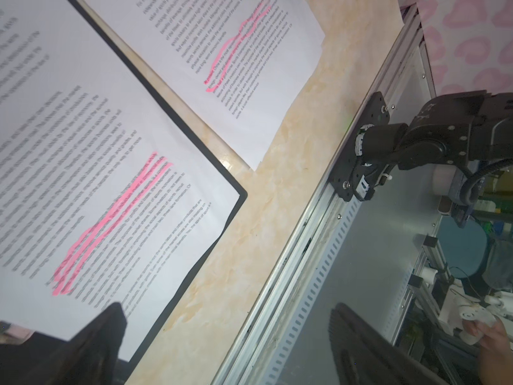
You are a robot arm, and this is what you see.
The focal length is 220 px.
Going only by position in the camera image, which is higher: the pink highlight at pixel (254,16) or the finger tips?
The pink highlight at pixel (254,16) is higher in the camera image.
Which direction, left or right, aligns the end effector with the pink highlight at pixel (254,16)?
I'd say right.
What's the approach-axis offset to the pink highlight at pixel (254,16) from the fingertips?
Approx. 25 cm.
